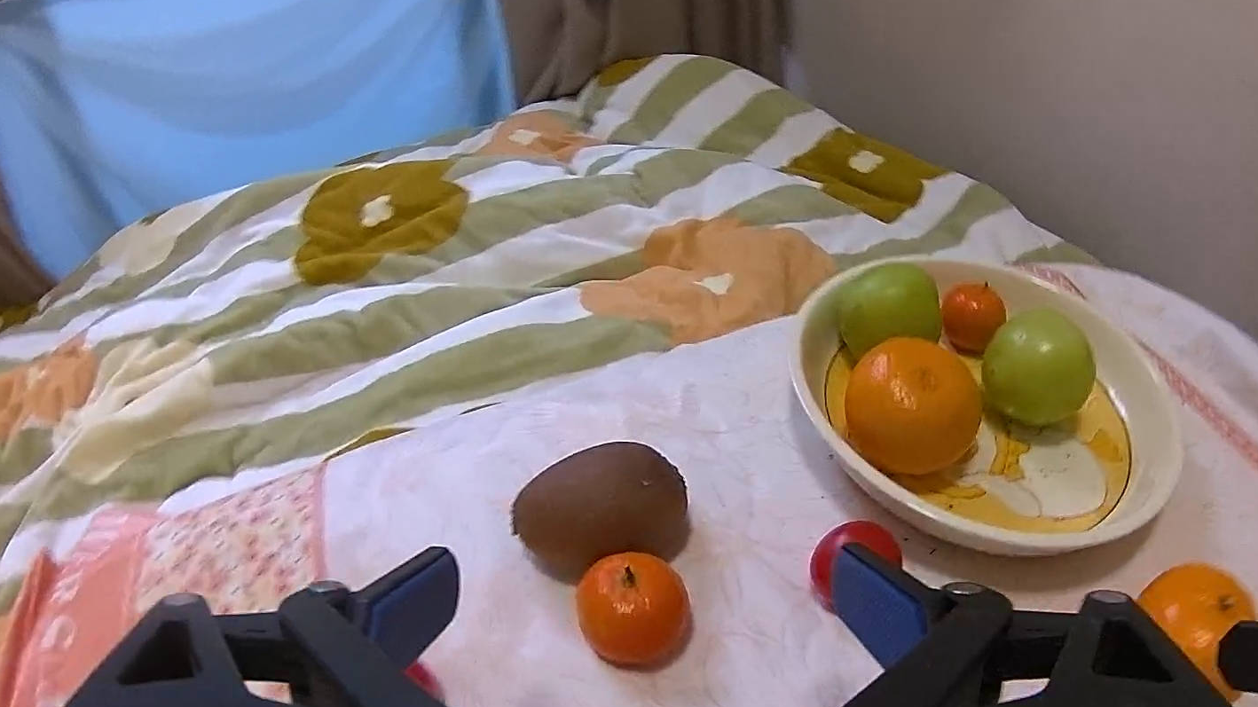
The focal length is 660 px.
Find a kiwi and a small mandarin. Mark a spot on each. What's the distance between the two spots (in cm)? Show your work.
Kiwi: at (601, 509), depth ≈ 23.6 cm
Small mandarin: at (632, 608), depth ≈ 21.0 cm
Offset in the image plane ≈ 3.1 cm
Depth offset = 23.6 - 21.0 = 2.6 cm
Total distance = sqrt(offset in the image plane^2 + depth offset^2) = sqrt(3.1^2 + 2.6^2) = 4.0 cm
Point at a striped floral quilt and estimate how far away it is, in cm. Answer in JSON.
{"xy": [446, 287], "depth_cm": 72.5}
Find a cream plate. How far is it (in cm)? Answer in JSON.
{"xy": [1160, 447], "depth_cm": 24.0}
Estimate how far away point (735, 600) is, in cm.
23.8
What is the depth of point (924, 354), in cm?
25.5
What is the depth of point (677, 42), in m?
1.19
